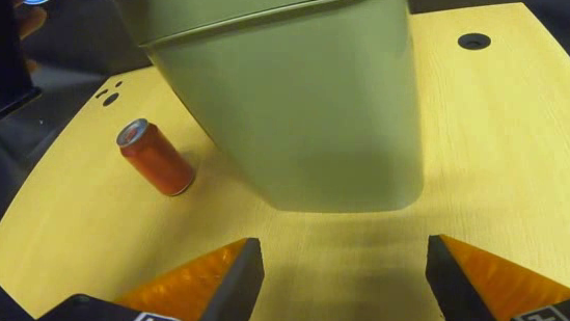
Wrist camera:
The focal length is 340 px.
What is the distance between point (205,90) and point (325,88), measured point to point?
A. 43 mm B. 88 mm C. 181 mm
B
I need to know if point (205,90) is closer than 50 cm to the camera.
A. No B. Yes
B
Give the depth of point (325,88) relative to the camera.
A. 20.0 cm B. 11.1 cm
A
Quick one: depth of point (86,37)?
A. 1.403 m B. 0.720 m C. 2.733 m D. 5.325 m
B
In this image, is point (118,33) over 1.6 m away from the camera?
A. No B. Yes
A
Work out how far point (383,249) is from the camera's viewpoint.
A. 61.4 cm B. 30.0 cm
B
